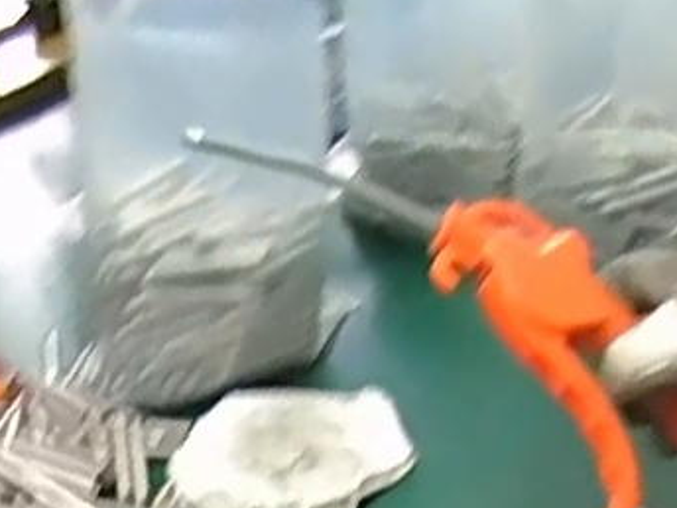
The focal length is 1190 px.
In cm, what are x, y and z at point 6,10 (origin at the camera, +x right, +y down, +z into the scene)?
(-34.9, -25.5, 129.3)

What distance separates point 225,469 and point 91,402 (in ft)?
0.390

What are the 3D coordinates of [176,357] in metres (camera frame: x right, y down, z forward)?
(-0.085, 0.055, 0.628)

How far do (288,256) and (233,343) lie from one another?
2.13 inches

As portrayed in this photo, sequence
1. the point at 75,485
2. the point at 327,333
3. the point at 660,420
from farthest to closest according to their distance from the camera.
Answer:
1. the point at 327,333
2. the point at 75,485
3. the point at 660,420

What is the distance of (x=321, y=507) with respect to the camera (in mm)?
530

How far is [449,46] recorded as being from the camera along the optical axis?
0.768m

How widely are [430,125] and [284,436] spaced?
0.902ft

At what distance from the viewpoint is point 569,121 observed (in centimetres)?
73.3

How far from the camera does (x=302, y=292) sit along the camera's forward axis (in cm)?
64.6

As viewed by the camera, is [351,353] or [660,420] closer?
[660,420]

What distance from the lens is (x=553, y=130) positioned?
0.749 metres

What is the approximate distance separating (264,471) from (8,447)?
0.433 ft

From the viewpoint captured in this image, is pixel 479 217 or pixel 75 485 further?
pixel 75 485

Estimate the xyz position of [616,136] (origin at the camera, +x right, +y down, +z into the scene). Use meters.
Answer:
(0.162, -0.068, 0.688)

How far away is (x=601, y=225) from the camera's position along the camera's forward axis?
0.654m

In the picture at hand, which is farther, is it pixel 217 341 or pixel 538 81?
pixel 538 81

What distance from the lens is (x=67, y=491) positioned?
22.25 inches

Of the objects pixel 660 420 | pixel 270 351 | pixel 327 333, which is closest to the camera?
pixel 660 420

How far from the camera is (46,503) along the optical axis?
1.830 ft

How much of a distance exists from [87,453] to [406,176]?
284 millimetres

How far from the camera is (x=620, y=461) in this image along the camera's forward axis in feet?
1.329

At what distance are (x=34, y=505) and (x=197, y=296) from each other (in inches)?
5.20
